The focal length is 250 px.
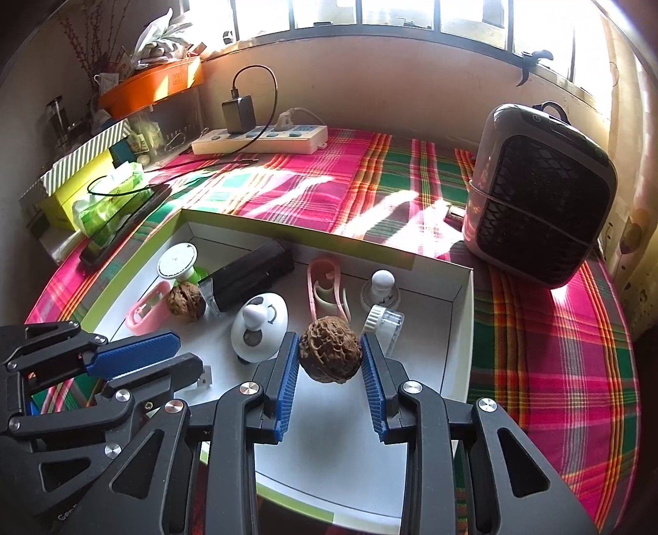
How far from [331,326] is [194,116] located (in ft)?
2.04

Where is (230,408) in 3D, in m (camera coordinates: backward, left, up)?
(-0.067, 0.030, -0.041)

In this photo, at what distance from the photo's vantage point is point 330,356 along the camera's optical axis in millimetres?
101

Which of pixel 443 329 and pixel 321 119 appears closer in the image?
pixel 443 329

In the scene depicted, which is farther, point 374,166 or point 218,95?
point 218,95

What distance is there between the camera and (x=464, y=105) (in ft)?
1.06

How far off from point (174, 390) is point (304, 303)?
99 mm

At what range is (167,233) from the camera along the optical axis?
0.19 meters

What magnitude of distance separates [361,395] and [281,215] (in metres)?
0.17

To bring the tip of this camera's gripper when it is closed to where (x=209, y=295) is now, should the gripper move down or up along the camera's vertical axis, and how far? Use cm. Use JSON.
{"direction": "up", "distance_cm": 2.4}

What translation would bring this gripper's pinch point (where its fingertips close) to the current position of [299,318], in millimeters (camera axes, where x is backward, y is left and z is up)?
(-29, 19, 9)

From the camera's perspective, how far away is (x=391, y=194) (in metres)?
0.25

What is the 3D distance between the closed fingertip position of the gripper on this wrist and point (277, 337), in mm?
28

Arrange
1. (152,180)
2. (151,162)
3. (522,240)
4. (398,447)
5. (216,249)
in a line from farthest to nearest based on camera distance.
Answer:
(151,162)
(152,180)
(216,249)
(522,240)
(398,447)

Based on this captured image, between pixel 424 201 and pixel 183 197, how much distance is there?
29.4 cm

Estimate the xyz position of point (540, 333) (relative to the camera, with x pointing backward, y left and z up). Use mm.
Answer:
(-138, -161, -43)

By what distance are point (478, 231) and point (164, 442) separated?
0.697 ft

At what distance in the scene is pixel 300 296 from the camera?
17.0 cm

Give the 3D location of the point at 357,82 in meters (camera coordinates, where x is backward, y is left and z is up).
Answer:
(-0.365, -0.056, 0.358)

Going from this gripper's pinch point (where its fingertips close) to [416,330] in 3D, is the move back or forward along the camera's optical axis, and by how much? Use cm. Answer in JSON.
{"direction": "forward", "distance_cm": 1.9}

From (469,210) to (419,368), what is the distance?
12.5 cm

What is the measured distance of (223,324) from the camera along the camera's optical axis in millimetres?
158

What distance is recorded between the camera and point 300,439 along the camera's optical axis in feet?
0.36

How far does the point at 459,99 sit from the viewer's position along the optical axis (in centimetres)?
31.9

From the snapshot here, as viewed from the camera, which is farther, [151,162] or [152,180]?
[151,162]

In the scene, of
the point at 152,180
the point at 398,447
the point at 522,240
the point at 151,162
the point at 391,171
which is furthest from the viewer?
the point at 151,162

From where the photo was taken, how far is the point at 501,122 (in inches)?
4.41
